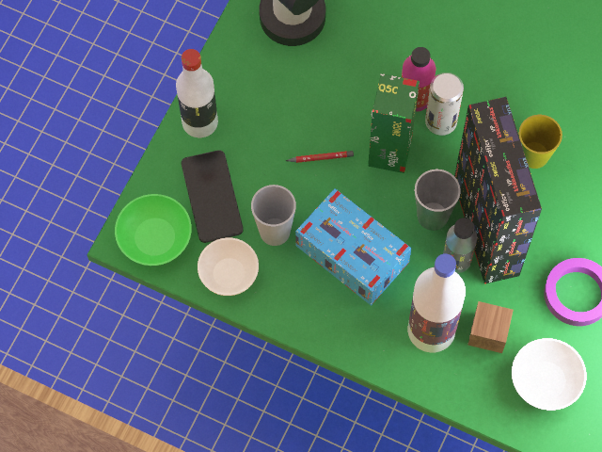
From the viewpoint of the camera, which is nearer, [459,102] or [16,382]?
[16,382]

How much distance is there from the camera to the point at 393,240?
268.3 centimetres

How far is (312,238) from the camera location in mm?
2685

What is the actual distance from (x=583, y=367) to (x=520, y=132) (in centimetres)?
39.2

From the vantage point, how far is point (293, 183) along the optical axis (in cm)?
279.3

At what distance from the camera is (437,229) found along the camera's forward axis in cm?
275.8

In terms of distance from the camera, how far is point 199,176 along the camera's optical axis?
279.0cm

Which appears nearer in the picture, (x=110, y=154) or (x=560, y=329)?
(x=560, y=329)

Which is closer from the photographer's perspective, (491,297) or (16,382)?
(16,382)

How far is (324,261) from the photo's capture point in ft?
8.873

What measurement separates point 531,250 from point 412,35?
17.03 inches

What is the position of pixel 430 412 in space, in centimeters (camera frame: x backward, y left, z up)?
(-265.8, -20.2, -29.2)

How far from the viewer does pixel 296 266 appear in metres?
2.740

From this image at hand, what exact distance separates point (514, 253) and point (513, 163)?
0.189 metres

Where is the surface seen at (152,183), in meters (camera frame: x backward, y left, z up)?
(-2.795, 0.243, 0.070)

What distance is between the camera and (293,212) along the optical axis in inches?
104.47

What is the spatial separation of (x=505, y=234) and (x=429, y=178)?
0.711ft
